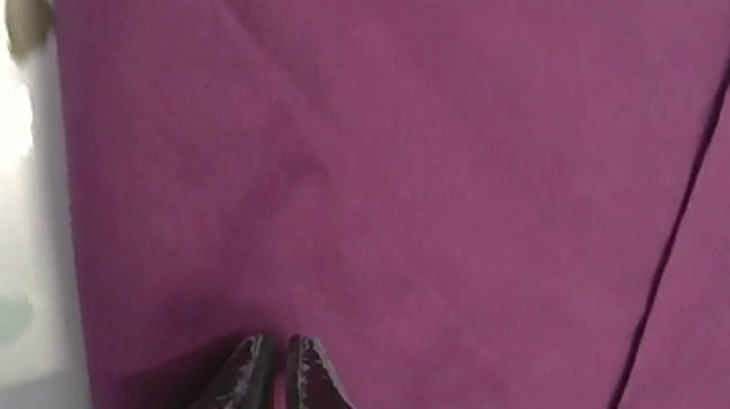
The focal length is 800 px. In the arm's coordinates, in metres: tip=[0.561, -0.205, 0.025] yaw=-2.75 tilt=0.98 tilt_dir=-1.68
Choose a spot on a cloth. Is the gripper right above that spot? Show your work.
Cloth: pixel (438, 3)
Going straight down, the gripper lands at: (262, 337)
Offset right in the picture ≈ 0.045 m
Offset up in the picture ≈ 0.070 m
Picture right, in the arm's axes = (cos(yaw), sin(yaw)) = (cos(-2.75), sin(-2.75)) = (-0.924, -0.382)
Picture up, in the arm's axes = (-sin(yaw), cos(yaw)) = (0.382, -0.924)
Move = offset right × picture right + offset up × picture up = 0.045 × (-0.924, -0.382) + 0.070 × (0.382, -0.924) = (-0.015, -0.082) m
Goal = tip + move = (0.561, -0.205) + (-0.015, -0.082) = (0.546, -0.287) m
Distance to move = √((-0.015)² + (-0.082)²) = 0.083 m
Lined up (within 0.02 m)? 0.083 ≥ 0.02, so no
